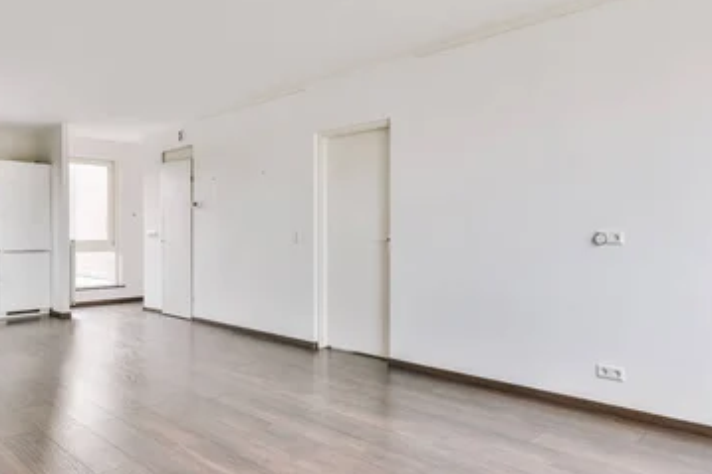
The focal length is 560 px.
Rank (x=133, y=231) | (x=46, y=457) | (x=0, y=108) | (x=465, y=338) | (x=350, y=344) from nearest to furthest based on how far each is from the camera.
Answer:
(x=46, y=457) → (x=465, y=338) → (x=350, y=344) → (x=0, y=108) → (x=133, y=231)

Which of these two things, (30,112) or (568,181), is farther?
(30,112)

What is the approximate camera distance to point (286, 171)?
5.72 m

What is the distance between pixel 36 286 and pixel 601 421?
684 cm

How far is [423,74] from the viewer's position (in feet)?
14.9

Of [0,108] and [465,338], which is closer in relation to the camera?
[465,338]

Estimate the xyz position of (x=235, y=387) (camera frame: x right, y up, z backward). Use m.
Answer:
(-0.90, -1.11, -4.05)

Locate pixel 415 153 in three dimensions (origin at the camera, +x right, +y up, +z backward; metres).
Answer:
(0.47, 0.67, -4.59)

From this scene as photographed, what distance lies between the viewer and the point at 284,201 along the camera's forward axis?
5.74 m

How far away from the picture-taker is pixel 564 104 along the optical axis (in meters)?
3.75

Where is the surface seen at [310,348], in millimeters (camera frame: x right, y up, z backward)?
(-457, -1091, -5439)

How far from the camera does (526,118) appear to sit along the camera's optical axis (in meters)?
3.93

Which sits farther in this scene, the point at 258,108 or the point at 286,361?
the point at 258,108

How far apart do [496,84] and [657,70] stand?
1037 millimetres

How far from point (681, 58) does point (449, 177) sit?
5.40ft

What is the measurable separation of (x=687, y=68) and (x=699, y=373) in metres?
1.72

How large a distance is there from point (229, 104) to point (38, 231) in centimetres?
329

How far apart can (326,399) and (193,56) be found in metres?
2.95

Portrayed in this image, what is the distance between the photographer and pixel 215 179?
6.63 m

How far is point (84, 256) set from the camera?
28.2 feet

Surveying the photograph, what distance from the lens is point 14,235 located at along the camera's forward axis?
702 cm

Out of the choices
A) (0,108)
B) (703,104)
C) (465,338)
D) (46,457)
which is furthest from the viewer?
(0,108)

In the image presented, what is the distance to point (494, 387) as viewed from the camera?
4.10 metres
